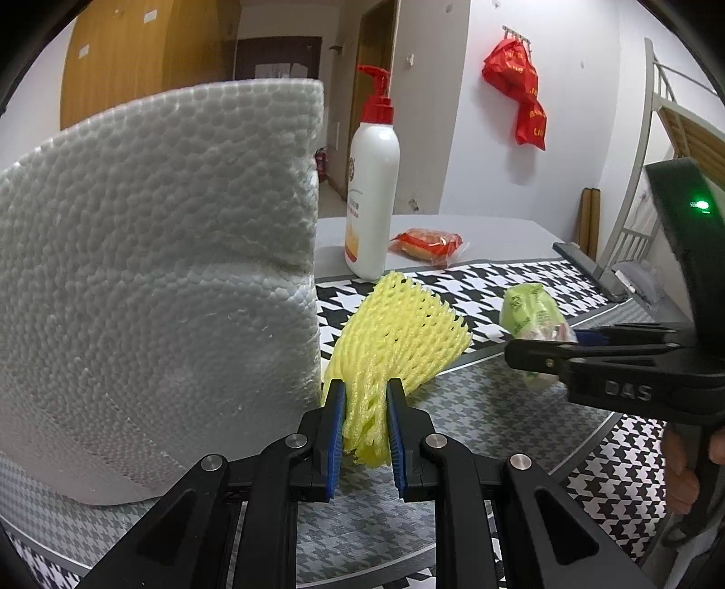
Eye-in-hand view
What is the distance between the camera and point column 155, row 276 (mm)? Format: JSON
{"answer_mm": 47}
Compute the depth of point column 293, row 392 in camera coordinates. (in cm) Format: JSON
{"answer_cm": 9.8}
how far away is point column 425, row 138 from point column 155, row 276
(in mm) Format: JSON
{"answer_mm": 1560}
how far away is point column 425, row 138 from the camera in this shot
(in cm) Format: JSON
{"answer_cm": 124.3}
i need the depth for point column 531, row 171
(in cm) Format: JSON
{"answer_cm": 125.9}
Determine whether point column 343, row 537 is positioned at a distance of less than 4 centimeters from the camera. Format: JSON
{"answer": false}
